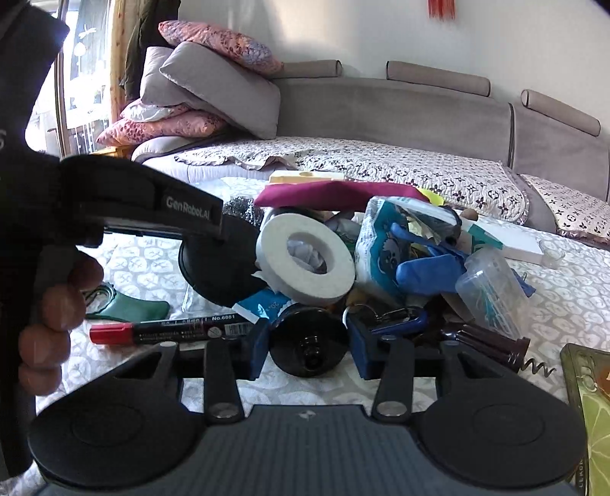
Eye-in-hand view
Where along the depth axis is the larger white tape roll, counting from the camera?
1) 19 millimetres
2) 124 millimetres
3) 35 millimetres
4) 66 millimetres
2)
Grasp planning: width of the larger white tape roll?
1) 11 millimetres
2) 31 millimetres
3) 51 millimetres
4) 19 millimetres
3)
